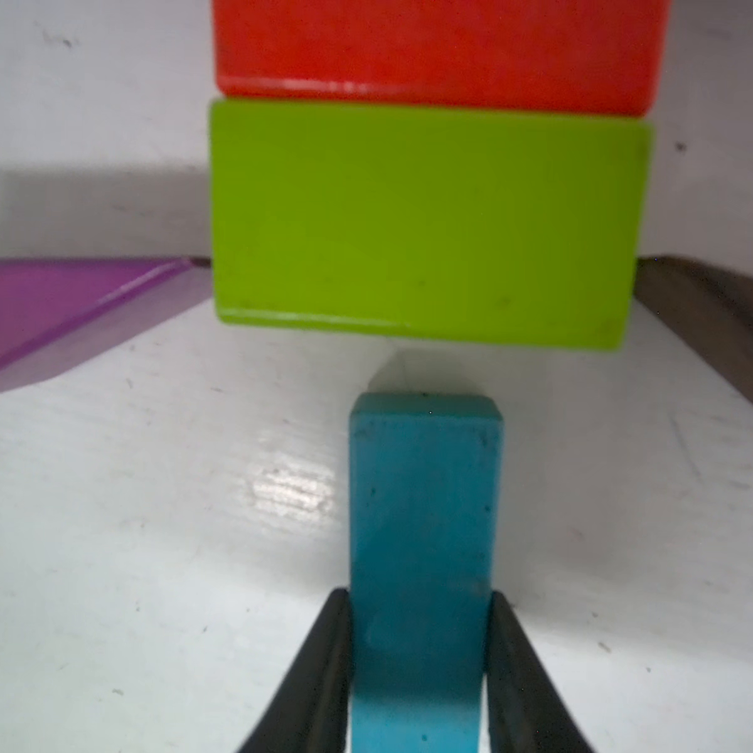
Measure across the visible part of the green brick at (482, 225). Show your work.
True size ≈ 6.1 cm
Opposite edges: (212, 208), (636, 235)
Size in the image = √((636 - 212)² + (235 - 208)²) = 425 px
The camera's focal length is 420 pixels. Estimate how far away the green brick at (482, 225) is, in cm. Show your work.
Depth = focal length · true size / size in the image = 420 · 6.1 / 425 = 6.0 cm
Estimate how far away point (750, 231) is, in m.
0.083
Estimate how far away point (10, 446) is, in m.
0.100
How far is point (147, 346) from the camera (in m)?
0.093
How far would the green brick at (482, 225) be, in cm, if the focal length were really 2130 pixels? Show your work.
Depth = focal length · true size / size in the image = 2130 · 6.1 / 425 = 30.6 cm
